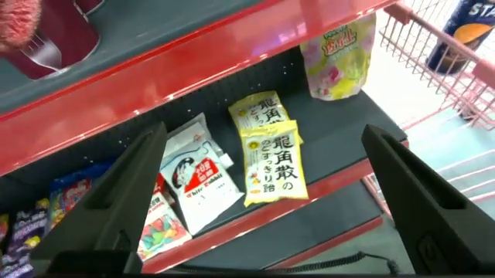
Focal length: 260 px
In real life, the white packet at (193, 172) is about one hundred seventy-six millimetres long.
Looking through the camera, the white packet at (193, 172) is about five hundred sixty-nine millimetres away.
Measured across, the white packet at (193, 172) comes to one hundred twenty-one millimetres.
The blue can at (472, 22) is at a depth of four hundred twenty-eight millimetres.
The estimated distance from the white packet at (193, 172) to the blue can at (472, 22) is five hundred seventy-nine millimetres.
